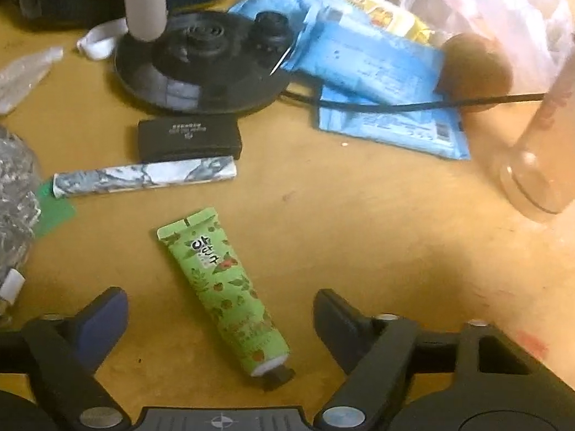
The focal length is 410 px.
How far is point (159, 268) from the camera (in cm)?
18.7
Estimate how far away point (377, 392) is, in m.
0.068
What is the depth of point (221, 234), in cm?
19.0
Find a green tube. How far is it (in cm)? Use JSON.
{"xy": [224, 294], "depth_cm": 17.1}
